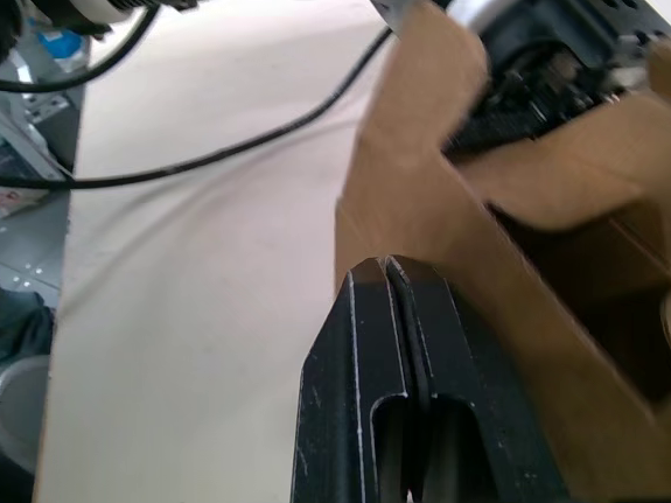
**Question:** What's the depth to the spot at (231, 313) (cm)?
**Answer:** Roughly 18cm from the viewpoint.

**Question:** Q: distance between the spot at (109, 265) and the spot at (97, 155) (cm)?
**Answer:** Estimated: 8cm.

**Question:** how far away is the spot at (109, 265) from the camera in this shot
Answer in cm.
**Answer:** 20cm from the camera.

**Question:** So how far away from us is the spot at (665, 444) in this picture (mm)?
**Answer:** About 61mm.

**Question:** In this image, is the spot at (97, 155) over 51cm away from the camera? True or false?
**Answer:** false

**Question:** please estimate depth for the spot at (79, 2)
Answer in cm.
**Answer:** Maybe 17cm.

